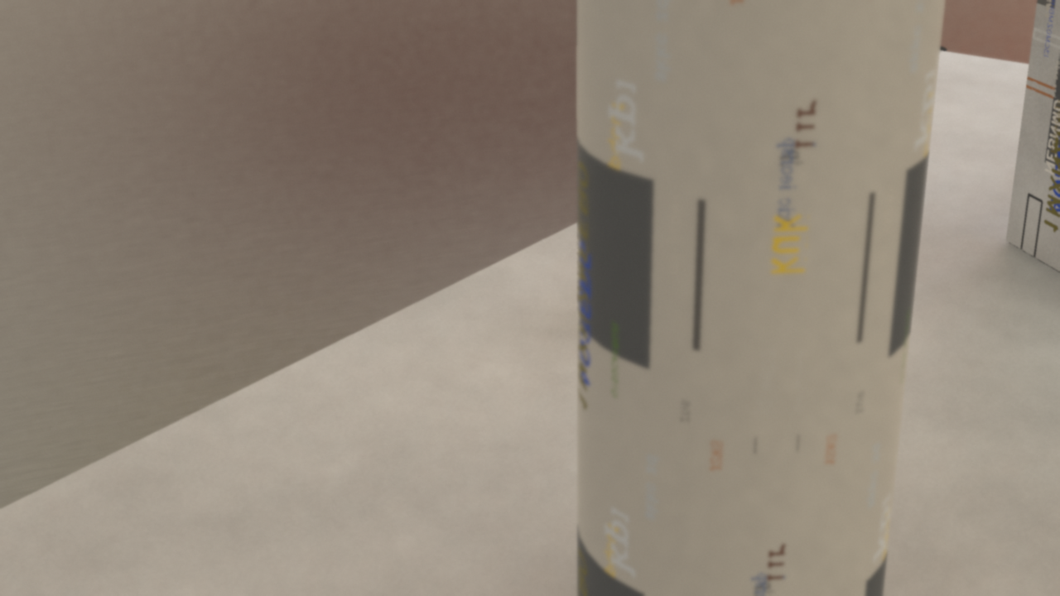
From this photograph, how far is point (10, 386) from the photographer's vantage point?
152.4 cm

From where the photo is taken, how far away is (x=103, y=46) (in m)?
2.842

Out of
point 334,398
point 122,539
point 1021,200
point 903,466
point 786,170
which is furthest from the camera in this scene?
point 1021,200

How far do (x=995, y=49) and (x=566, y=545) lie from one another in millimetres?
2637

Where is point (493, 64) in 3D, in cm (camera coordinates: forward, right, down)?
(267.7, -6.8, -43.2)

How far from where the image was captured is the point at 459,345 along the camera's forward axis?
1.264 feet

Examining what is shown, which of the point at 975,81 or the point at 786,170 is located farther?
the point at 975,81

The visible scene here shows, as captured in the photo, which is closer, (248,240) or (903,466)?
(903,466)

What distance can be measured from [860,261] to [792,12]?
0.039 meters

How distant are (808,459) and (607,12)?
0.238ft

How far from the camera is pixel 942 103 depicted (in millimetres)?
582

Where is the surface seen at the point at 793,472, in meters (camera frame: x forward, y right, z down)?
(0.216, 0.039, 0.026)

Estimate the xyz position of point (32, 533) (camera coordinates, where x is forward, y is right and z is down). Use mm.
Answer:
(305, -105, 50)

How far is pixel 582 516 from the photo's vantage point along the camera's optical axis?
0.243 meters

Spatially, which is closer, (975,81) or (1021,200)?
(1021,200)

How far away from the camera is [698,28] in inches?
7.49

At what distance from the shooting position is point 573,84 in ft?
8.360

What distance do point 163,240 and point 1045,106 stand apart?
1608 millimetres

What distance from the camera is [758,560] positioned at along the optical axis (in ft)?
0.727

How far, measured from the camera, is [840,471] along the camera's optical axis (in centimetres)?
21.9

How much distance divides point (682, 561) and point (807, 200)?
0.062 metres

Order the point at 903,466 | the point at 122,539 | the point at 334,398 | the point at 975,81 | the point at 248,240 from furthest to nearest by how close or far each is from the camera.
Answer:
the point at 248,240 → the point at 975,81 → the point at 334,398 → the point at 903,466 → the point at 122,539

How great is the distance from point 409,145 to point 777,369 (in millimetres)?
2068
